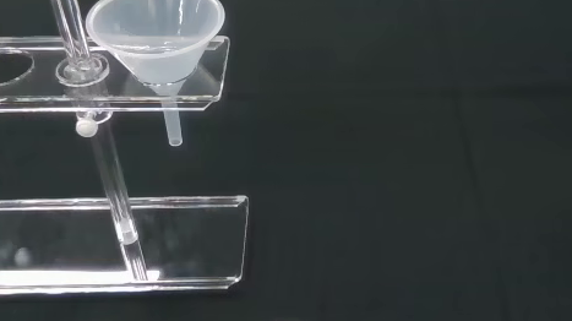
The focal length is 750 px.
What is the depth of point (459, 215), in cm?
67.1
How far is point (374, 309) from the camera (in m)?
0.594
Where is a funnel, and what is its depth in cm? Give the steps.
Position in the image: (157, 26)
Edge pixels: (135, 75), (223, 10)
Size in the image = sqrt((223 - 135)**2 + (75 - 10)**2) = 109 px
Real size ~ 7.4 cm
Distance from the camera = focal length * real size / size in the image = 750 * 7.4 / 109 = 50.9 cm
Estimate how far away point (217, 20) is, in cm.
50.7
